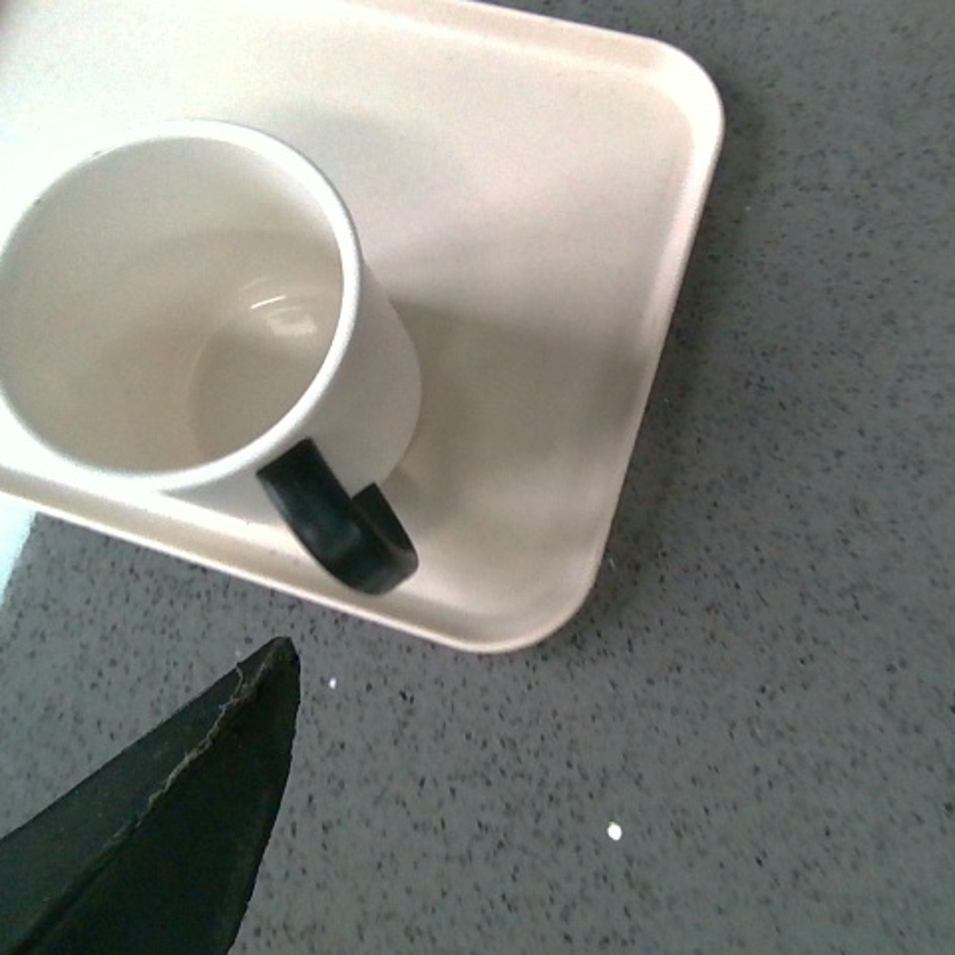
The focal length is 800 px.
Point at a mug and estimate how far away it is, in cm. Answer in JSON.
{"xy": [197, 343], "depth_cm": 27.0}
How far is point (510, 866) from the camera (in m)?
0.24
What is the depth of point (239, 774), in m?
0.08
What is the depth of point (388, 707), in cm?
24.9
